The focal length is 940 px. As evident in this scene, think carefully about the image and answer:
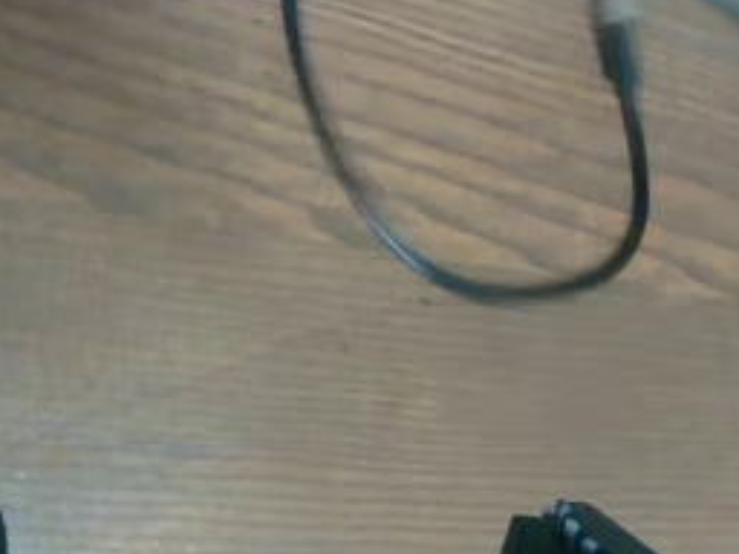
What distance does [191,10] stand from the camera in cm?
32.0

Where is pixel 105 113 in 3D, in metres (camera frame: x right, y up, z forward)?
(-0.087, 0.054, 0.299)

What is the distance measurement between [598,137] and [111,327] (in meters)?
0.227

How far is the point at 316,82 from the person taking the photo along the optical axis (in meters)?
0.342

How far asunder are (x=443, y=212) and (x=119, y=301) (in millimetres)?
132

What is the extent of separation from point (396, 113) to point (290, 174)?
0.054m

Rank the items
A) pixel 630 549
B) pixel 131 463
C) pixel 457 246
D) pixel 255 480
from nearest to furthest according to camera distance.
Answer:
pixel 630 549
pixel 131 463
pixel 255 480
pixel 457 246

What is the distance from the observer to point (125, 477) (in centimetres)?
28.7

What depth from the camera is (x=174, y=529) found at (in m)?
0.293

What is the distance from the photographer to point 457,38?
37.9 cm

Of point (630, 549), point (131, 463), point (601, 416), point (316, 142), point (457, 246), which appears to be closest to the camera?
point (630, 549)

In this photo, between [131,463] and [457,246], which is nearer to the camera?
[131,463]

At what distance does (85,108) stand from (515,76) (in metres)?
0.181

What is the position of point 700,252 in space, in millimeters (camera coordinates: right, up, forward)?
(143, 11, 431)

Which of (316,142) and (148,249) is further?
(316,142)

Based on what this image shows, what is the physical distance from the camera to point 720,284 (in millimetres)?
434

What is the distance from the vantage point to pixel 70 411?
0.281m

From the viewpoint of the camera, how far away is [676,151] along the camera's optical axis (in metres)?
0.433

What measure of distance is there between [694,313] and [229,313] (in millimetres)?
216

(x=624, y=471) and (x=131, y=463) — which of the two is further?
(x=624, y=471)

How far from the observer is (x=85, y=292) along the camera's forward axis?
0.288m

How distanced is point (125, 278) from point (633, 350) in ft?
0.708

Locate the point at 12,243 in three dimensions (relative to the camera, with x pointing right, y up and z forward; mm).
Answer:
(-110, 10, 278)
